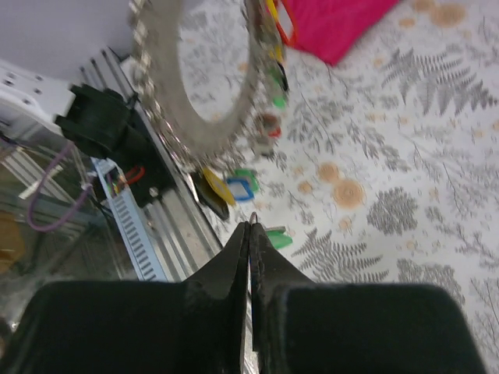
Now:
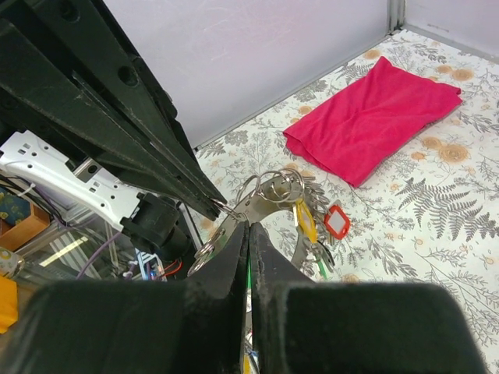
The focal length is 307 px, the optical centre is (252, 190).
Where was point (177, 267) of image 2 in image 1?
[139, 173]
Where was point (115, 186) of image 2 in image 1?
[39, 78]
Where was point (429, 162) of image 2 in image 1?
[418, 29]
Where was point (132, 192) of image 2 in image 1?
[62, 84]
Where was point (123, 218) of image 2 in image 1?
[58, 117]
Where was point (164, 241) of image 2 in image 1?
[116, 143]
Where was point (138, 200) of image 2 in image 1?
[72, 94]
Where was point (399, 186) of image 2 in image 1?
[383, 60]
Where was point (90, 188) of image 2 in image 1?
[4, 82]
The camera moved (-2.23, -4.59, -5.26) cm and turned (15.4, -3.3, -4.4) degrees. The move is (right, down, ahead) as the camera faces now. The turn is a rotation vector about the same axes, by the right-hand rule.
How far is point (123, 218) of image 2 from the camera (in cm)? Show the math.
Same point in image 1: (58, 117)
Lens distortion: small
Corrected for the turn = (58, 117) rotated by (-15.4, 3.3, 4.4) degrees = (90, 189)
Disparity in x = 90 - 123 = -33 px
Pixels from centre = 90 - 252 = -162 px
Depth = (focal length · move right - pixels from centre · move ahead) / disparity = (307 · (-2.23) - (-162) · (-5.26)) / (-33) = (-684.61 - 852.12) / (-33) = -1536.73 / (-33) = 46.6 cm
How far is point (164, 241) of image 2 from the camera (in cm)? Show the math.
Same point in image 1: (116, 143)
Lens distortion: small
Corrected for the turn = (116, 143) rotated by (-15.4, 3.3, 4.4) degrees = (139, 217)
Disparity in x = 139 - 164 = -25 px
Pixels from centre = 139 - 252 = -113 px
Depth = (focal length · move right - pixels from centre · move ahead) / disparity = (307 · (-2.23) - (-113) · (-5.26)) / (-25) = (-684.61 - 594.38) / (-25) = -1278.99 / (-25) = 51.2 cm
